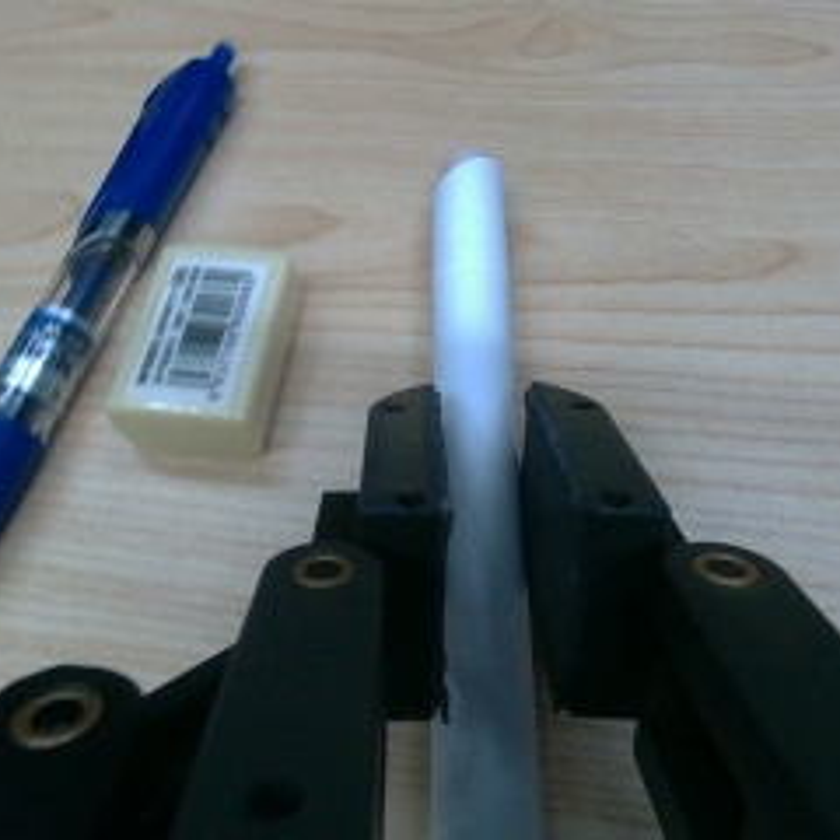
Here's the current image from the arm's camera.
Of the two objects, the small barcode sticker and the small eraser, the one with the shorter real length is the small barcode sticker.
For it to be horizontally centred in the picture, the small eraser would have to travel to the right.
For horizontal centring in the image, the small barcode sticker has to move to the right.
